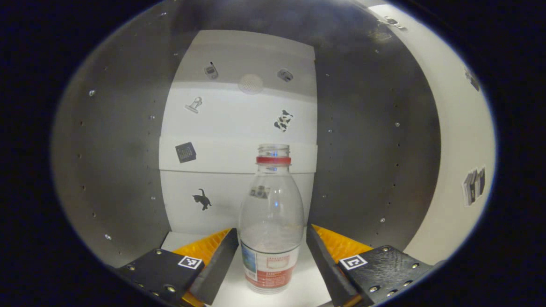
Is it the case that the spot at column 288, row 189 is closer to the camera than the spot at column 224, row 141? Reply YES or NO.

YES

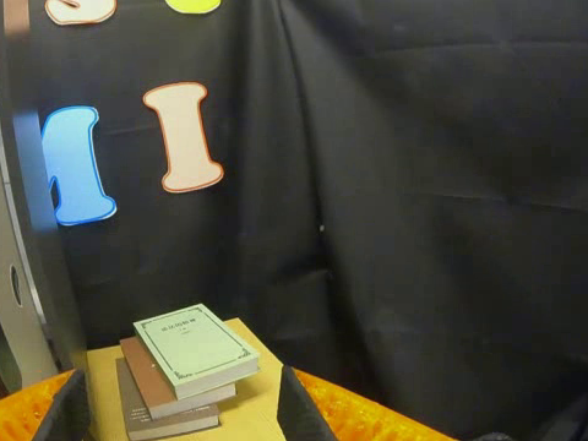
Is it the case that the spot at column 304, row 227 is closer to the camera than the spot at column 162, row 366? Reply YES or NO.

NO

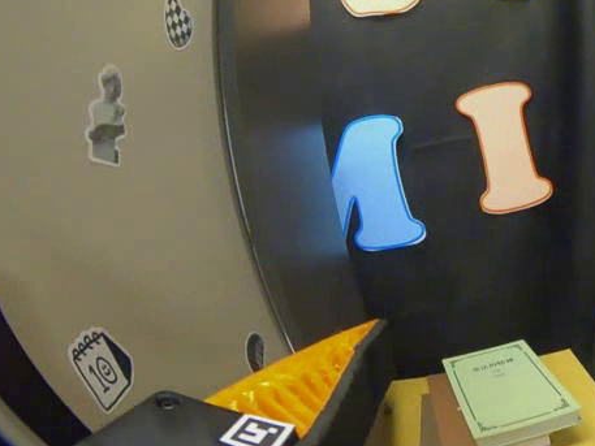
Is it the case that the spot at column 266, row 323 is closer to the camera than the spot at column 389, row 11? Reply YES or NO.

YES

